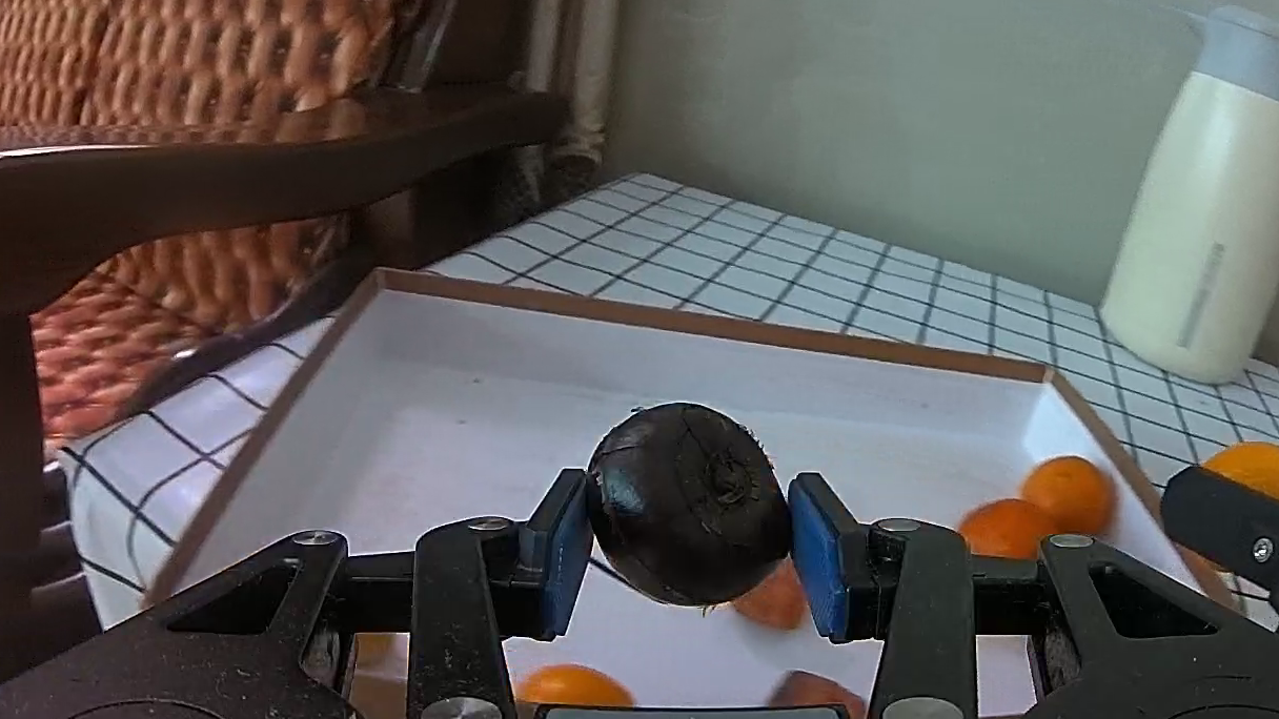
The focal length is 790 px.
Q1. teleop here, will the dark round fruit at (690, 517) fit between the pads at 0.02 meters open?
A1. no

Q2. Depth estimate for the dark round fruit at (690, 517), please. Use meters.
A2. 0.132

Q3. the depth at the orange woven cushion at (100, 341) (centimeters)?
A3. 56.3

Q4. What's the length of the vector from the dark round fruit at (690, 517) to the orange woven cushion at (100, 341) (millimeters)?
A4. 686

